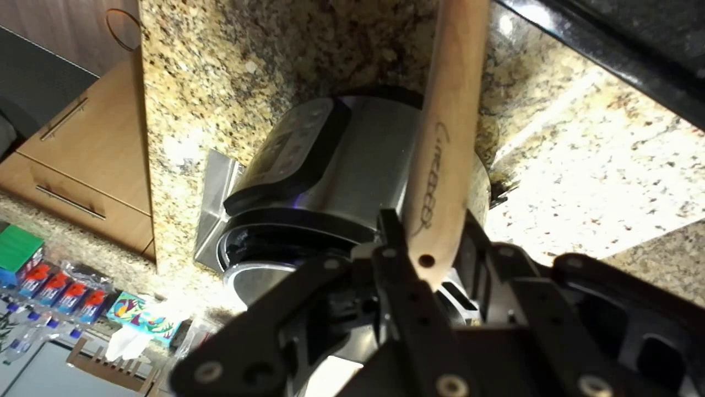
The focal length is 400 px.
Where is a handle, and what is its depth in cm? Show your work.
Pixel: (434, 207)
Edge pixels: (418, 137), (474, 147)
Span in pixels = sqrt((474 - 418)**2 + (147 - 137)**2) = 57 px
Real span ~ 2.1 cm
Distance from the camera = focal length * real span / span in pixels = 400 * 2.1 / 57 = 14.7 cm
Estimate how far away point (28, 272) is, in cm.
131.8
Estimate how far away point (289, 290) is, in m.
0.108
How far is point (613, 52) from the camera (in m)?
0.254
